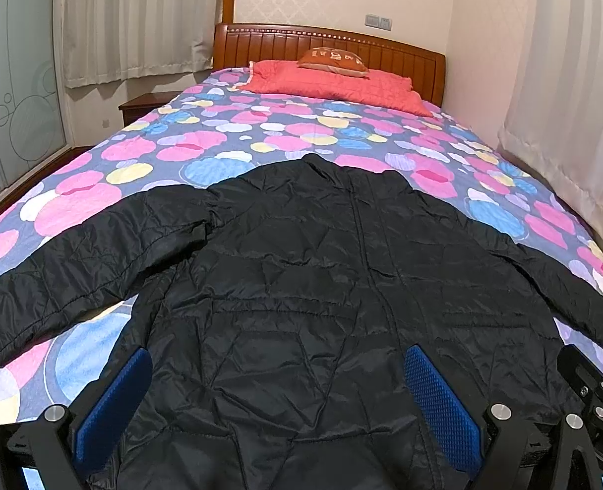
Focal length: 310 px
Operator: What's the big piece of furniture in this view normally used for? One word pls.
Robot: Sleeping
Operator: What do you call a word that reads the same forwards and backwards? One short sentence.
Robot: A word like that is called a palindrome.
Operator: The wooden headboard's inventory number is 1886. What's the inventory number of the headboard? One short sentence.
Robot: The headboard's inventory number is 1886.
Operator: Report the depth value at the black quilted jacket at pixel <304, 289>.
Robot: The depth is 0.301m.
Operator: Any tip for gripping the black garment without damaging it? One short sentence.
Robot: Pinch a fold of the fabric gently and keep the zipper out of the jaws so nothing snags.
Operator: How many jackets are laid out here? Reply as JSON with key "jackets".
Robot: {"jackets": 1}
